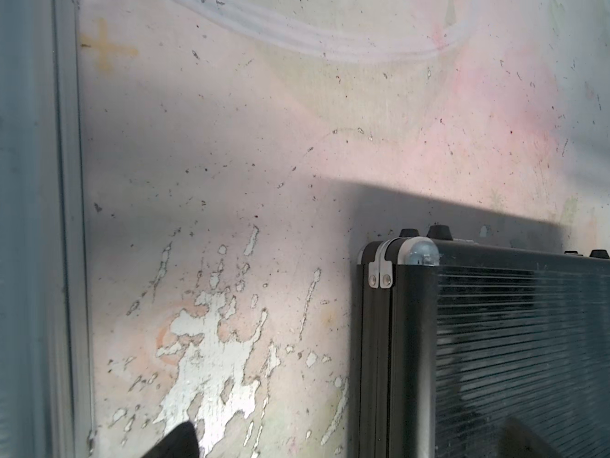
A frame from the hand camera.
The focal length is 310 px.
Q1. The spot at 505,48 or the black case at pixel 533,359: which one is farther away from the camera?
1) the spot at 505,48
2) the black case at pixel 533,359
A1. 1

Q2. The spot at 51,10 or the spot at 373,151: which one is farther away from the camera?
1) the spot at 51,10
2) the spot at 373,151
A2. 2

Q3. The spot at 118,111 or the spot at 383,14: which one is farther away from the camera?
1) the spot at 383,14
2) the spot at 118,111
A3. 1

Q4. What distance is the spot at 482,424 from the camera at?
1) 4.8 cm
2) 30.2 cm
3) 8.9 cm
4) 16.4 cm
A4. 4

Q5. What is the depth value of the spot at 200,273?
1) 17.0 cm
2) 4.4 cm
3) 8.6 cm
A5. 1

